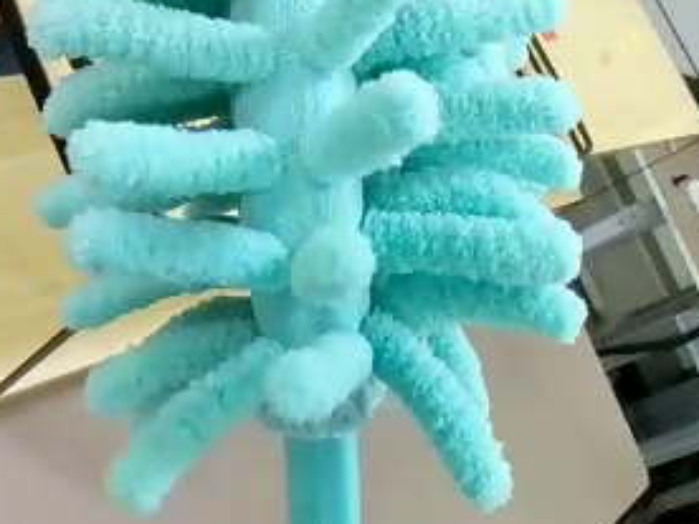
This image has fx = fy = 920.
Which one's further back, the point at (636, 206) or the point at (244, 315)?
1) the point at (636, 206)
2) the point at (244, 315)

1

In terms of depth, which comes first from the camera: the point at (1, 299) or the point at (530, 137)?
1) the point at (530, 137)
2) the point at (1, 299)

1

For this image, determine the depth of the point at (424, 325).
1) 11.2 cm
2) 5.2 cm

1

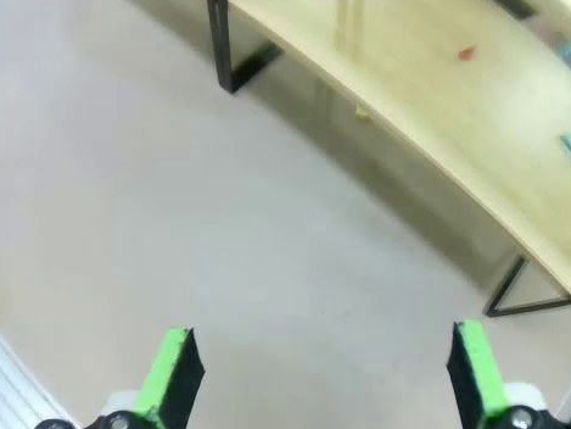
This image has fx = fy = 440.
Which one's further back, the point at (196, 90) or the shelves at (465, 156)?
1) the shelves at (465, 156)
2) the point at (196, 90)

2

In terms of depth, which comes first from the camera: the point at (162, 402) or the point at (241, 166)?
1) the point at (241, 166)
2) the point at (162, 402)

2

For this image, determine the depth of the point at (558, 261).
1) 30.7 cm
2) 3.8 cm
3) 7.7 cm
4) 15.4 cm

1

